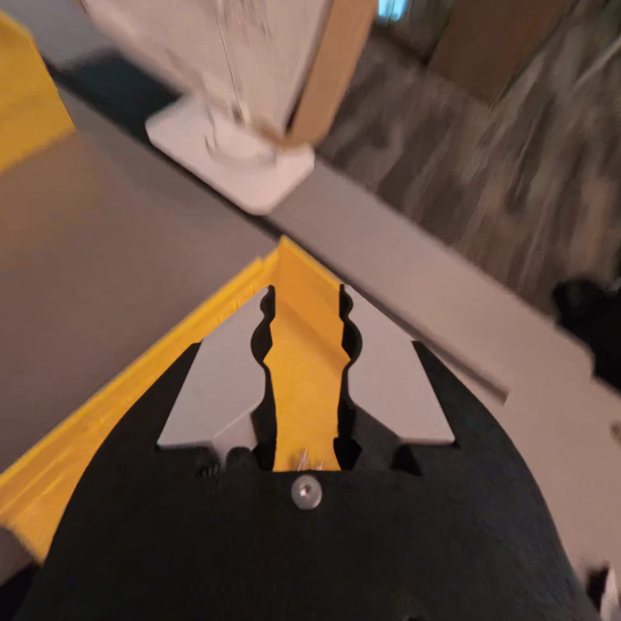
Question: Where along the depth axis is pixel (x=515, y=181), counting from the camera?
(A) 3.914 m
(B) 8.578 m
(C) 18.801 m
(D) 1.786 m
Answer: (D)

Question: Depth of the yellow bin near (x=134, y=376) from the viewer?
(A) 0.104 m
(B) 0.367 m
(C) 0.195 m
Answer: (C)

Question: How far does the camera sit from pixel (x=300, y=459)?
(A) 0.453 m
(B) 0.272 m
Answer: (B)

Question: Depth estimate for pixel (x=546, y=30), please.
(A) 0.356 m
(B) 1.556 m
(C) 0.744 m
Answer: (B)

Question: Estimate the distance from the camera to pixel (x=156, y=200).
(A) 0.243 m
(B) 0.359 m
Answer: (B)

Question: How far into the scene is pixel (x=7, y=117), counting from the camera?
(A) 0.116 m
(B) 0.485 m
(C) 0.187 m
(D) 0.301 m
Answer: (D)

Question: What's the 3D distance the yellow bin near (x=134, y=376) to pixel (x=546, y=30)?
(A) 2.680 m
(B) 1.534 m
Answer: (A)

Question: How much distance lies between pixel (x=490, y=143) and pixel (x=7, y=117), point to point?
(A) 6.681 m
(B) 10.904 m
(C) 4.094 m
(D) 2.508 m
Answer: (D)

